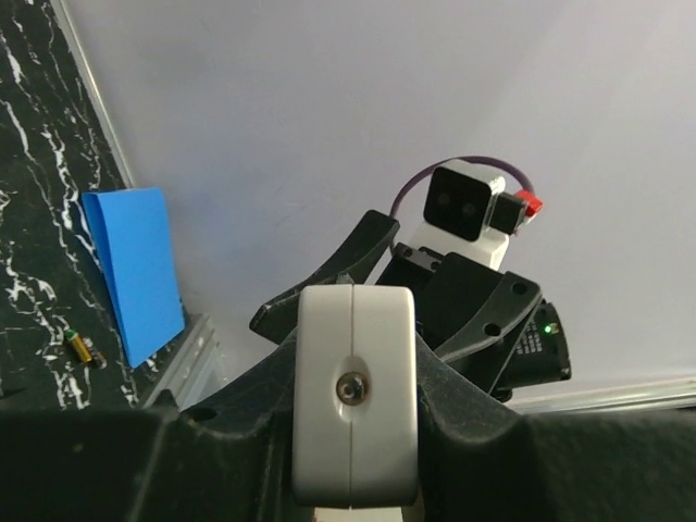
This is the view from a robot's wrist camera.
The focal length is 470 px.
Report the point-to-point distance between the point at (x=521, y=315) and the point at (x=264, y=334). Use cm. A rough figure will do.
13
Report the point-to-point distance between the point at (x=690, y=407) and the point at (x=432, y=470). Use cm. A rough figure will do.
105
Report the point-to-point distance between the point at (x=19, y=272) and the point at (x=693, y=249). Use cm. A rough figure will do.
92
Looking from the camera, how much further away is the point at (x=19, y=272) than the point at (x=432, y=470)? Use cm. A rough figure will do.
39
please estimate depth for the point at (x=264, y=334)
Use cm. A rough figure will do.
21
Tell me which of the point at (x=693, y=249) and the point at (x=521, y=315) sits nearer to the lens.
point at (x=521, y=315)
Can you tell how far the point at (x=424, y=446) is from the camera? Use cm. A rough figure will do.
8
